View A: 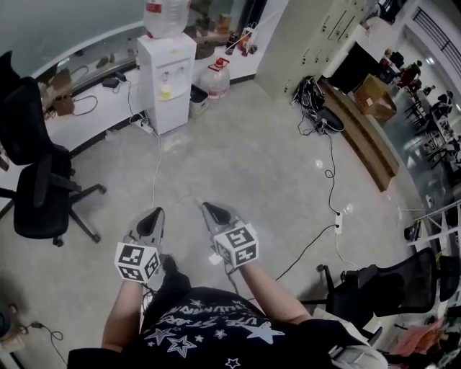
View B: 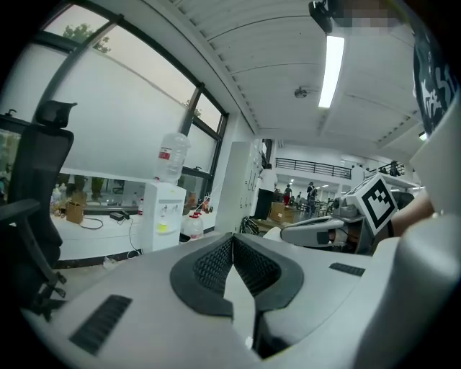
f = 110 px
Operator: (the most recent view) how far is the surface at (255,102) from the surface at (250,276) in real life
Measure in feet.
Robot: 9.7
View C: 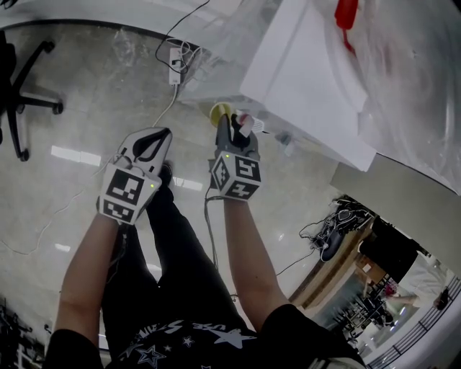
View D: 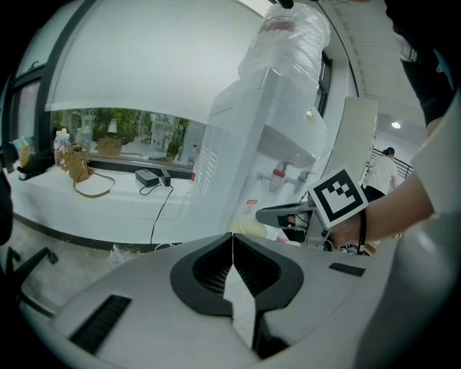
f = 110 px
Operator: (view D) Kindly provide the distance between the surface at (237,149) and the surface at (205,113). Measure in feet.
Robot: 2.2
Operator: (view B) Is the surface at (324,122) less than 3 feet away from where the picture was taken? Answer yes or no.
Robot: no
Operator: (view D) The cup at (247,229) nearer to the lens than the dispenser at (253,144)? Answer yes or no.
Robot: no
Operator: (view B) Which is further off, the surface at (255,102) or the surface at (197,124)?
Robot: surface at (255,102)
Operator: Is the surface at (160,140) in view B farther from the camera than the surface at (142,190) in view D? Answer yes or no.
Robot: yes
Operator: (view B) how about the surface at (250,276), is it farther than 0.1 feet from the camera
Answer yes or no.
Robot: yes
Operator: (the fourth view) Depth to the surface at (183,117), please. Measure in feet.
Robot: 2.0
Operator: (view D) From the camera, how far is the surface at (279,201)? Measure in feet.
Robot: 1.1
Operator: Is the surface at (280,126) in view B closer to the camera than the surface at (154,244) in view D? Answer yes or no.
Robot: no
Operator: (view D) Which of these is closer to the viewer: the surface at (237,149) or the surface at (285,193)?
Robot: surface at (237,149)
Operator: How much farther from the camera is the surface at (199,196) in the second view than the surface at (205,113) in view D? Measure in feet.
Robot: 5.3
